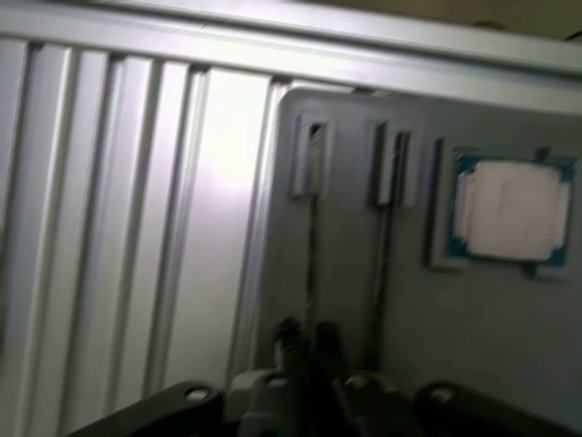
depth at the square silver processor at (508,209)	216 millimetres
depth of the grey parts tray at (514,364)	234 millimetres
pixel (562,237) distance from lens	219 millimetres
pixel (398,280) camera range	229 millimetres
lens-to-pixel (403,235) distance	228 millimetres
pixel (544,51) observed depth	231 millimetres
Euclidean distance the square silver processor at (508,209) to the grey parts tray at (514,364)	74 millimetres
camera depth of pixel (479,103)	230 millimetres
